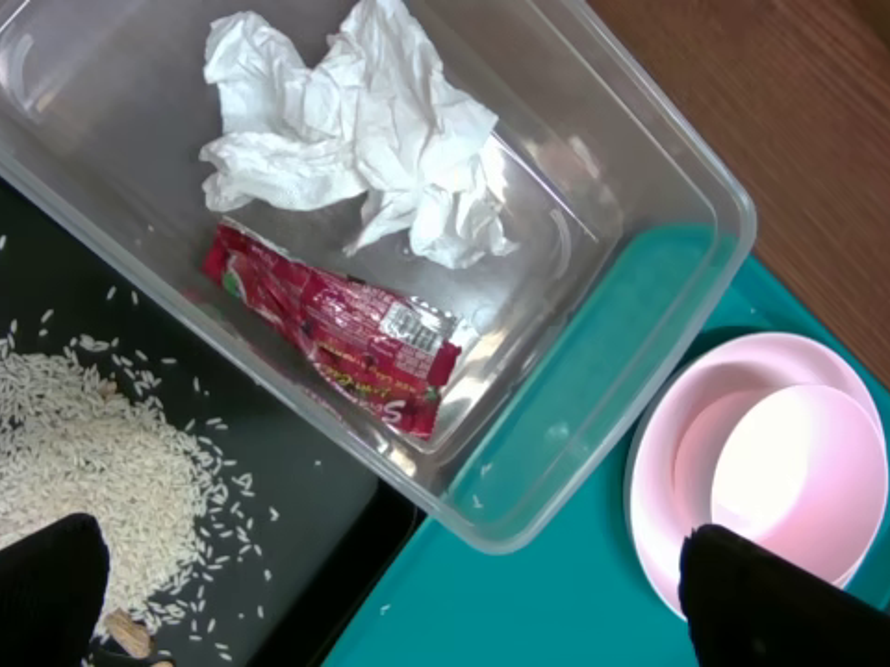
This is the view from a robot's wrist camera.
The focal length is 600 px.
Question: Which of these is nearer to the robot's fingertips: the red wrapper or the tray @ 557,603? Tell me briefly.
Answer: The nearer one: the red wrapper.

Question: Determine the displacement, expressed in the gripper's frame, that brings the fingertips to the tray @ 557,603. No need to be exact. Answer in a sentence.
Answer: The TCP reaches the tray @ 557,603 after a tool-frame translation of 95 millimeters right, 227 millimeters down and 179 millimeters forward.

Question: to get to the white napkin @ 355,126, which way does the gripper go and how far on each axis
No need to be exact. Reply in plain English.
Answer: 18 millimeters left, 39 millimeters up and 204 millimeters forward in the gripper frame.

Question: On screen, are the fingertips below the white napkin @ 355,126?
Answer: Yes.

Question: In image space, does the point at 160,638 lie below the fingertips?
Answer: Yes.

